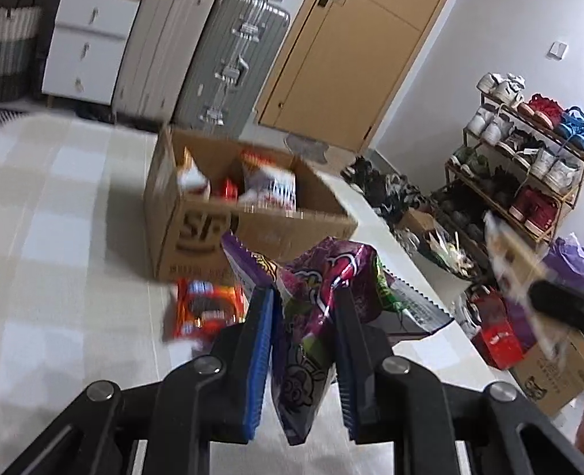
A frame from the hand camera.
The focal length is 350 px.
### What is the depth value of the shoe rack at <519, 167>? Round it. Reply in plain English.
The z-distance from the camera to the shoe rack at <519, 167> is 1.5 metres.

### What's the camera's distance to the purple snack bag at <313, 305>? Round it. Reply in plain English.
The estimated depth of the purple snack bag at <313, 305> from the camera is 0.1 metres.

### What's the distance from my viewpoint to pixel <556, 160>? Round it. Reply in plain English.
From the lens, pixel <556, 160> is about 1.3 metres away.

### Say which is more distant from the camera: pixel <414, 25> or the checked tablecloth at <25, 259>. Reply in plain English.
Measured from the camera, the farther of pixel <414, 25> and the checked tablecloth at <25, 259> is pixel <414, 25>.

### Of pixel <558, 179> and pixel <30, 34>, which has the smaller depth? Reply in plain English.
For pixel <558, 179> versus pixel <30, 34>, closer to the camera is pixel <30, 34>.

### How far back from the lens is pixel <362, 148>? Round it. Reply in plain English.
Seen from the camera, pixel <362, 148> lies at a depth of 2.7 metres.

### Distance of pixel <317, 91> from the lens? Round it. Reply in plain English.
The distance from the camera to pixel <317, 91> comes out to 2.2 metres.

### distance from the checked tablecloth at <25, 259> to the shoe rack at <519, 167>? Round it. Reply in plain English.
The distance separating the checked tablecloth at <25, 259> and the shoe rack at <519, 167> is roughly 1.9 metres.

